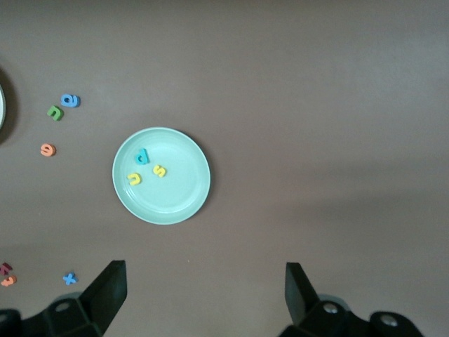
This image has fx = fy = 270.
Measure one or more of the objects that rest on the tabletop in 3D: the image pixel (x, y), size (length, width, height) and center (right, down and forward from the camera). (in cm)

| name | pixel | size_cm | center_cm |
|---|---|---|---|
| turquoise plate | [160, 175] | [19.6, 19.3, 2.0] | [-12.8, 1.7, 55.9] |

